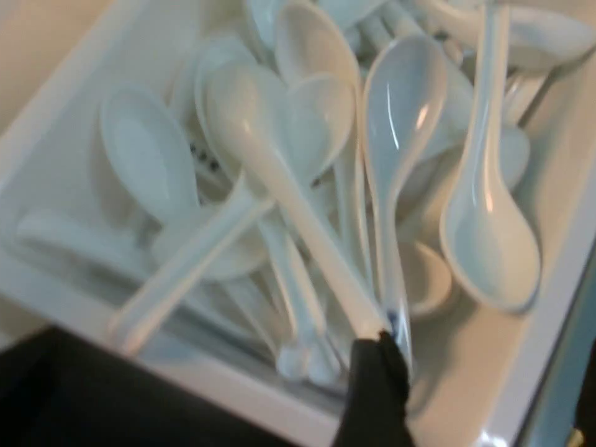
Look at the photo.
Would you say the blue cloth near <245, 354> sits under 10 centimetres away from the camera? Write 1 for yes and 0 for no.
I can't tell, because I don't see any blue cloth.
How far is the white spoon near <487, 236> from where the picture was taken? Answer in a sentence.
From the lens, the white spoon near <487, 236> is about 24.5 centimetres away.
Verify: the spot at pixel <377, 131> has smaller depth from the camera than the spot at pixel <461, 386>. Write 1 for yes and 0 for no.
0
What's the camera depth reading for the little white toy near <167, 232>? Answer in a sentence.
This image doesn't seem to have a little white toy in it.
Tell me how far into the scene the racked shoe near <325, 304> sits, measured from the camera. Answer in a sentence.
I don't see the racked shoe anywhere in the frame.
